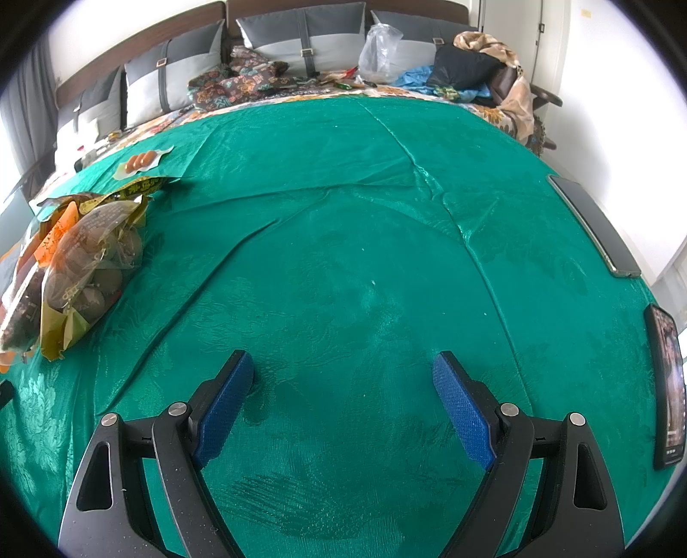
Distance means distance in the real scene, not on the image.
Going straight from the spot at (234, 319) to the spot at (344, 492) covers 0.102 m.
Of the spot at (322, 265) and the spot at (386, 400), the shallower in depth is the spot at (386, 400).
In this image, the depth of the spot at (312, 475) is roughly 0.089 m.
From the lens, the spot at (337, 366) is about 0.119 m away.
